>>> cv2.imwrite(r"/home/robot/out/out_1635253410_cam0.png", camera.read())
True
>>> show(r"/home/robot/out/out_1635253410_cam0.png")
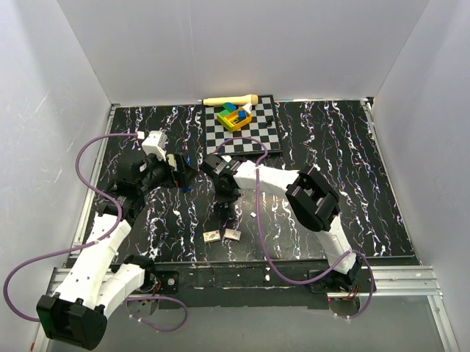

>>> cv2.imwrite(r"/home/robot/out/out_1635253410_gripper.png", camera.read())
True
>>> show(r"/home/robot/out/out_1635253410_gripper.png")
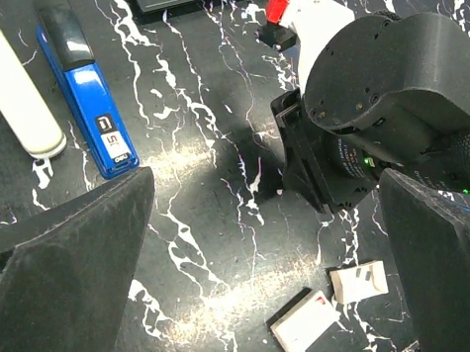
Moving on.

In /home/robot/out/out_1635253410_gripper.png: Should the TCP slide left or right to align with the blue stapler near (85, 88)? Left
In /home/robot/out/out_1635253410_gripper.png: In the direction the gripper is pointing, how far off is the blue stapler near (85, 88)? Approx. 13.2 cm
